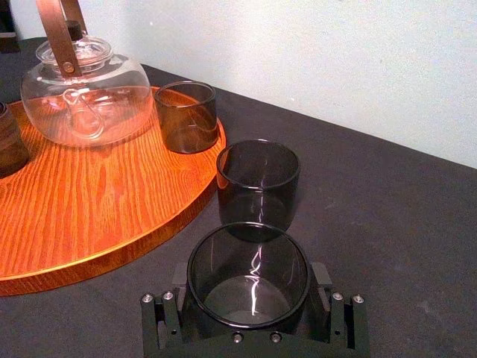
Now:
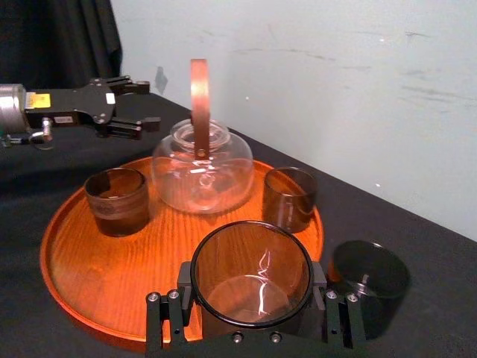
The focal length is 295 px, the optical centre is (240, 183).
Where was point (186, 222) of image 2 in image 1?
[74, 157]
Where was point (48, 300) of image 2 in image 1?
out of view
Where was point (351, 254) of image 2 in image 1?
[247, 158]
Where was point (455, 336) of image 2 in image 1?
[354, 224]
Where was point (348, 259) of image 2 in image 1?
[245, 164]
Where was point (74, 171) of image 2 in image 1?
out of view
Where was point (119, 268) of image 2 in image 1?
out of view
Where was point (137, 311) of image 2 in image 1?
[1, 254]
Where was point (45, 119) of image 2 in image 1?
out of view
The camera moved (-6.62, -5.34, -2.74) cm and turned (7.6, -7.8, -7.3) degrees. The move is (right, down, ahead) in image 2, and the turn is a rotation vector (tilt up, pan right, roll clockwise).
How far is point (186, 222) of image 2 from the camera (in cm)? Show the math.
In image 1: (74, 157)
Lens distortion: small
Without the rotation = (74, 157) rotated by (-7.6, 7.8, 7.3) degrees = (126, 180)
Disparity in x = 126 − 186 = -60 px
Pixels from centre = 126 − 240 = -114 px
Depth = (focal length × move right − pixels from centre × move ahead) / disparity = (295 × (-6.62) − (-114) × (-2.74)) / (-60) = (-1952.9 − 312.36) / (-60) = -2265.26 / (-60) = 37.8 cm
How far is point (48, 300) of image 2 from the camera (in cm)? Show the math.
In image 1: out of view, so can't triangulate
Estimated depth ≈ 27.9 cm
